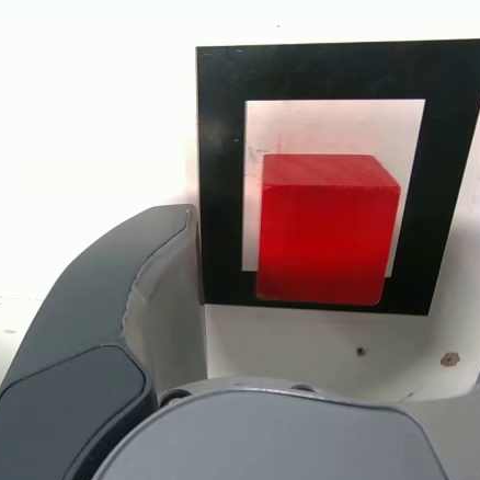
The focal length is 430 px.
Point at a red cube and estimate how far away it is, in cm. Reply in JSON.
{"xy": [328, 204], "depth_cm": 13.2}
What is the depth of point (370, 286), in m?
0.142
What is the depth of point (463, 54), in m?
0.139
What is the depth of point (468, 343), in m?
0.185
